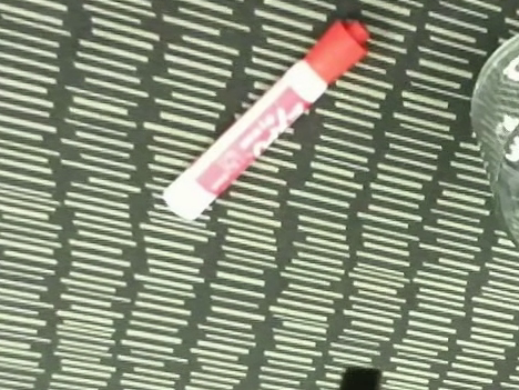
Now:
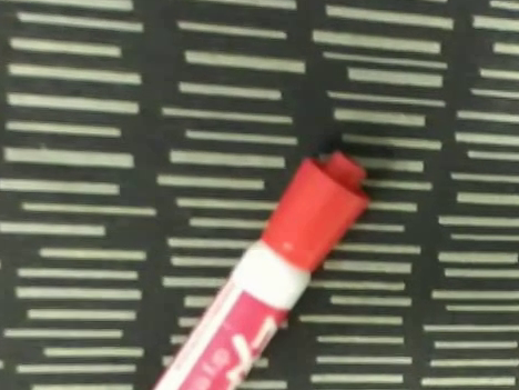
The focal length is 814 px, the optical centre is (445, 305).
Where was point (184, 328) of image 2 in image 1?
[251, 99]
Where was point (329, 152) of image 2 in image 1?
[352, 19]
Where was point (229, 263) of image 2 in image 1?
[283, 68]
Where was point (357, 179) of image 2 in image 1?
[364, 38]
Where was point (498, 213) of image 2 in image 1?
[440, 76]
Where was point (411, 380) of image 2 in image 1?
[372, 163]
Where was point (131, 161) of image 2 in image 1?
out of view
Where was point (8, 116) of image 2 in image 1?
out of view
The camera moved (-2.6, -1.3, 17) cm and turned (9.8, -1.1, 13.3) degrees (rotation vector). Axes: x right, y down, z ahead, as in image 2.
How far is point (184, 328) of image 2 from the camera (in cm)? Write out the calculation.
In image 1: (251, 99)
Lens distortion: small
Corrected for the turn = (251, 99) rotated by (-9.8, 1.1, -13.3) degrees = (246, 288)
Disparity in x = 246 - 184 = 62 px
Pixels from centre = 246 - 445 = -199 px
Depth = (focal length * move right - pixels from centre * move ahead) / disparity = (814 * (-2.6) - (-199) * 17) / 62 = (-2116.4 - (-3383)) / 62 = 1266.6 / 62 = 20.4 cm
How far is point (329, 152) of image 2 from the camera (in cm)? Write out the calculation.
In image 1: (352, 19)
Lens distortion: small
Corrected for the turn = (352, 19) rotated by (-9.8, 1.1, -13.3) degrees = (326, 193)
Disparity in y = 193 - 152 = 41 px
Pixels from centre = 193 - 305 = -112 px
Depth = (focal length * move down - pixels from centre * move ahead) / disparity = (814 * (-1.3) - (-112) * 17) / 41 = (-1058.2 - (-1904)) / 41 = 845.8 / 41 = 20.6 cm
